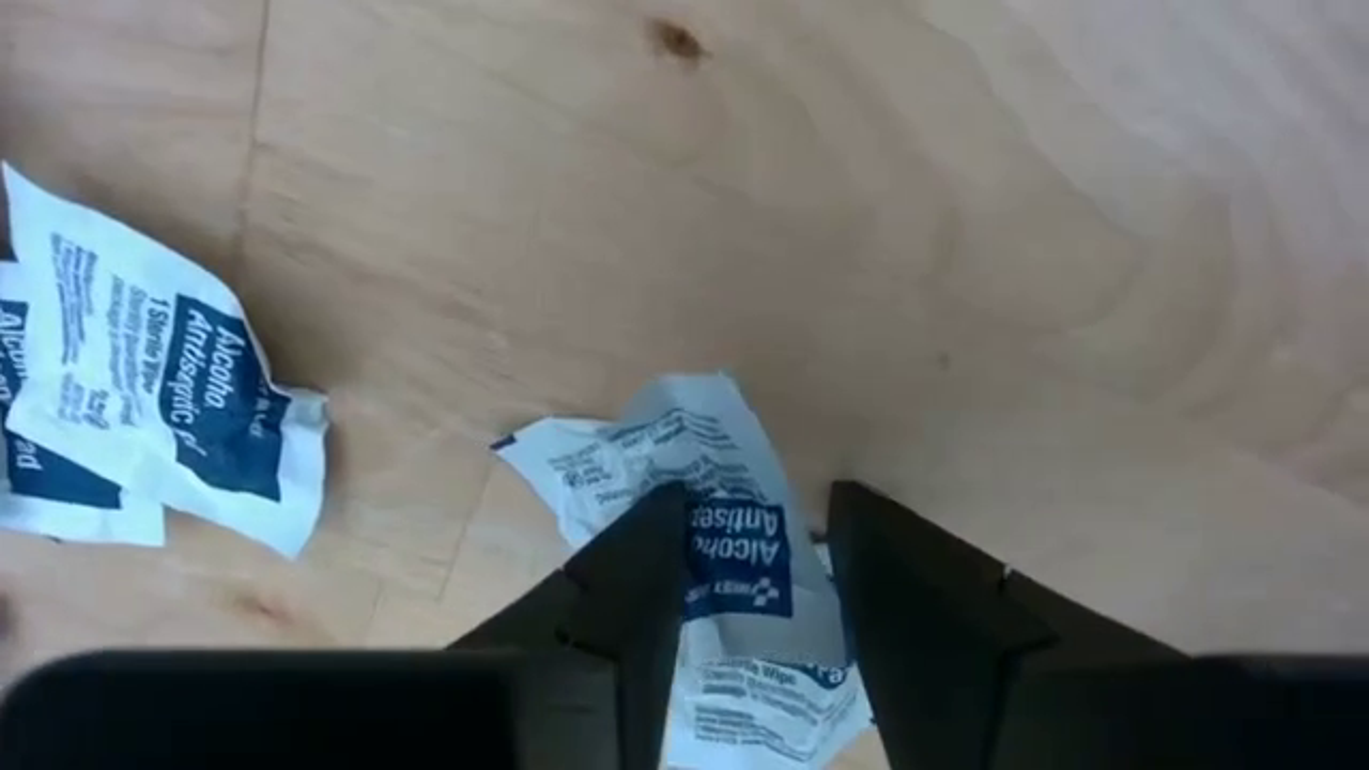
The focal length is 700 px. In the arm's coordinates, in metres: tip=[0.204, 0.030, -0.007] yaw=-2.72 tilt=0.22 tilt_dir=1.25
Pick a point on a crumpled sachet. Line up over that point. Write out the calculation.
Crumpled sachet: pixel (717, 561)
Spot straight below the gripper: (752, 505)
Gap right in the picture ~ -0.004 m
Gap up in the picture ~ -0.005 m
Picture right, in the arm's axes = (cos(yaw), sin(yaw)) = (cos(-2.72), sin(-2.72)) = (-0.912, -0.409)
Picture up, in the arm's axes = (-sin(yaw), cos(yaw)) = (0.409, -0.912)
Move = gap right * picture right + gap up * picture up = -0.004 * (-0.912, -0.409) + (-0.005) * (0.409, -0.912) = (0.002, 0.006) m
Target = tip + move = (0.204, 0.030) + (0.002, 0.006) = (0.206, 0.036) m
Length of the move = sqrt(0.002**2 + 0.006**2) = 0.006 m
Lined up before the move (within 0.02 m)? 0.006 < 0.02, so yes
